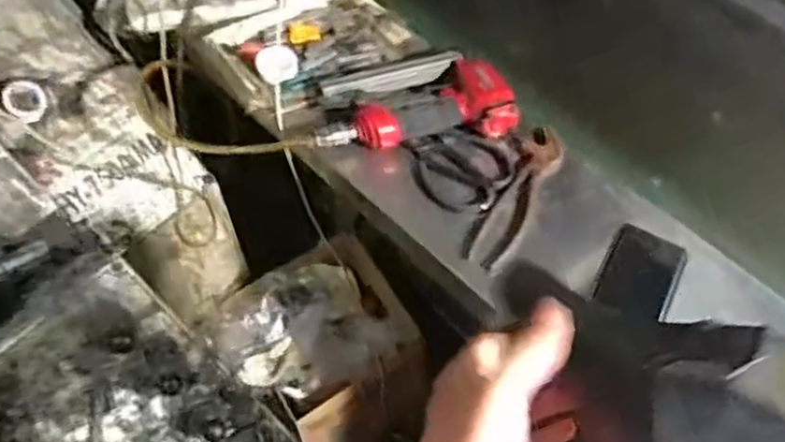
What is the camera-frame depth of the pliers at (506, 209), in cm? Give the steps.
Edges: (552, 130), (477, 266)
Actual size across the line of sight ≈ 17.3 cm
Apparent size = √((552 - 477)² + (266 - 130)²) = 155 px
Focal length ≈ 740 px
Depth = focal length × actual size / apparent size = 740 × 17.3 / 155 = 82.6 cm
